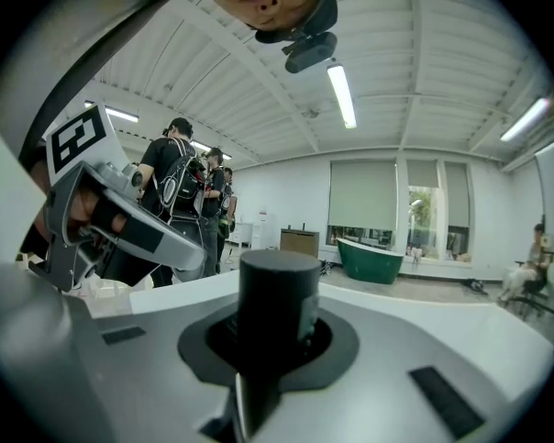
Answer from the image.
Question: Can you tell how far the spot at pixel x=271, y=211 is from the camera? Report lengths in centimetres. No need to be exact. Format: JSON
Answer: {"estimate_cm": 397}

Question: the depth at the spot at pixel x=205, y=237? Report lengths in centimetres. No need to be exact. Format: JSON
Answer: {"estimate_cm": 154}

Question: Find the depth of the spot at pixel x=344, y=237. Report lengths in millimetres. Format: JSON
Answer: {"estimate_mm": 3059}

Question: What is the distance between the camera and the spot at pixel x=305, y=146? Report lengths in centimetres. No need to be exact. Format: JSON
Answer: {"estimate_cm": 321}

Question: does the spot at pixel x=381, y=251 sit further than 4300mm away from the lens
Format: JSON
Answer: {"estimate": false}

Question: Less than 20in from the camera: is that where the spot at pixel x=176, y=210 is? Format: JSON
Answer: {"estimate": false}

